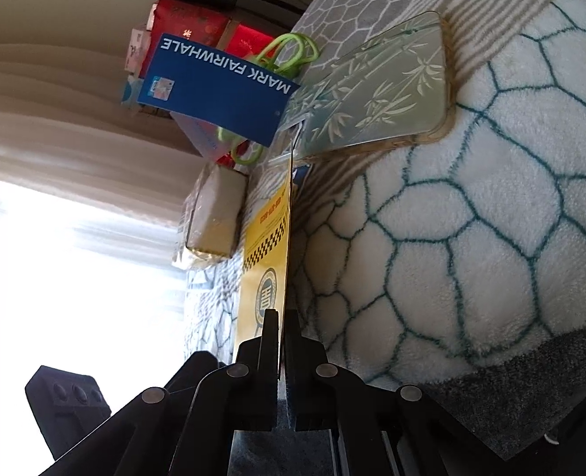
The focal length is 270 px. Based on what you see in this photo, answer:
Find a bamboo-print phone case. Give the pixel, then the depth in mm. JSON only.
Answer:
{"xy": [382, 85], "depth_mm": 118}

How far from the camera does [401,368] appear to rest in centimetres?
8.3

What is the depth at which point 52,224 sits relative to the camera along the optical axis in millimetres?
510

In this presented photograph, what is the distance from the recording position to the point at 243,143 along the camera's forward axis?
307mm

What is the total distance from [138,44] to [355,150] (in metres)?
0.828

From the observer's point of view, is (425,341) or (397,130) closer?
(425,341)

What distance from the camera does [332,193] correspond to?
14.7 cm

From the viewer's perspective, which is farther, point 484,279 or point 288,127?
point 288,127

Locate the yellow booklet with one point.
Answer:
(267, 235)

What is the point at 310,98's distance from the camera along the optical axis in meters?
0.192

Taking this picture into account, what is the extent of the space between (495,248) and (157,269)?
0.737 metres

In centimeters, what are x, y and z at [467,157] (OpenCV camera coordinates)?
(6.2, -2.9, 7.9)

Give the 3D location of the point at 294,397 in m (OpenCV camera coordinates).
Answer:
(0.001, 0.045, 0.068)

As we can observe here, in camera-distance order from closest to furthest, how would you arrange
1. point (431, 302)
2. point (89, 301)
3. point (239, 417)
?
point (239, 417) → point (431, 302) → point (89, 301)

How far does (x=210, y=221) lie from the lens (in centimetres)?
24.8

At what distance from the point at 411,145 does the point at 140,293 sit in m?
0.755

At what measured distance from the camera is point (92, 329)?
57.0cm

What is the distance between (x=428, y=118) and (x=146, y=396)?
0.136 meters

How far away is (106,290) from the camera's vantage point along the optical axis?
61.1cm
